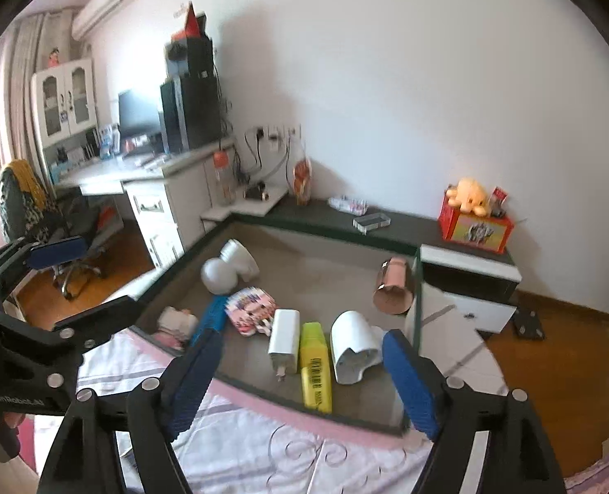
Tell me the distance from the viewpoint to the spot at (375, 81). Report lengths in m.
0.908 meters or so.
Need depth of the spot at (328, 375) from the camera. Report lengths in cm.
The depth is 20.2 centimeters.
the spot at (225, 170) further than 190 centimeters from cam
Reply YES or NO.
NO
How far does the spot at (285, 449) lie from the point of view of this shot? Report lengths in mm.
Its depth is about 157 millimeters.
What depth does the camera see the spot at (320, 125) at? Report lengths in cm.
Approximately 109.4 centimeters.
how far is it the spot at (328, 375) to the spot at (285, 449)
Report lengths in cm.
7.8 centimeters or so.
